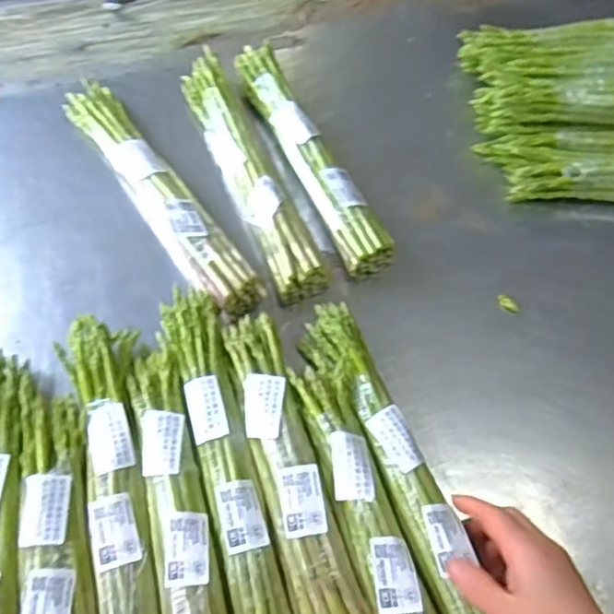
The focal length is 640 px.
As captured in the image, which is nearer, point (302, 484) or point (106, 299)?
point (302, 484)

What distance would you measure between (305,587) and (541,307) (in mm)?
333

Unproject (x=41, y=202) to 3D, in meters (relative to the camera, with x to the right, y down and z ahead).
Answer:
(-0.266, -0.105, 0.639)

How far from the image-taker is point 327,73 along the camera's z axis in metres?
0.723

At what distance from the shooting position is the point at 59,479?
0.472 meters

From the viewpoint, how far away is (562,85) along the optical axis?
62.7 centimetres

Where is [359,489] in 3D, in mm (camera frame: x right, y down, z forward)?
(38, 134, 470)

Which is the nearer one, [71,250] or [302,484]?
[302,484]

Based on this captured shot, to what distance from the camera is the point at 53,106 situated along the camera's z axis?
0.688m

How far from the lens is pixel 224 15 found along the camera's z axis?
74.7cm

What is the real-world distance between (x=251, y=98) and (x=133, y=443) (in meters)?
0.385

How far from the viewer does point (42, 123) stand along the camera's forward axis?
678 mm

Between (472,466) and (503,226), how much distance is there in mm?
243

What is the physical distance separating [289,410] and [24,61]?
51.6cm

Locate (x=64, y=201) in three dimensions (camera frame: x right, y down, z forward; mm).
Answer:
(-245, -107, 643)

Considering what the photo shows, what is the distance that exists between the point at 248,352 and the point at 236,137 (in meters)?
0.229

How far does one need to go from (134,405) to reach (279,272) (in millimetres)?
166

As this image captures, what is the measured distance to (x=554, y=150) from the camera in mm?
636

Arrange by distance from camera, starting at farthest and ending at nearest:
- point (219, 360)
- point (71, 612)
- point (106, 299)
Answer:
1. point (106, 299)
2. point (219, 360)
3. point (71, 612)

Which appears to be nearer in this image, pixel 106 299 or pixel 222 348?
pixel 222 348

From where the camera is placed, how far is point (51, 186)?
0.649m

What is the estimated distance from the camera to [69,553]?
449 millimetres

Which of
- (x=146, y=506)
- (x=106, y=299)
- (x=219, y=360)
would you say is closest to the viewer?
(x=146, y=506)
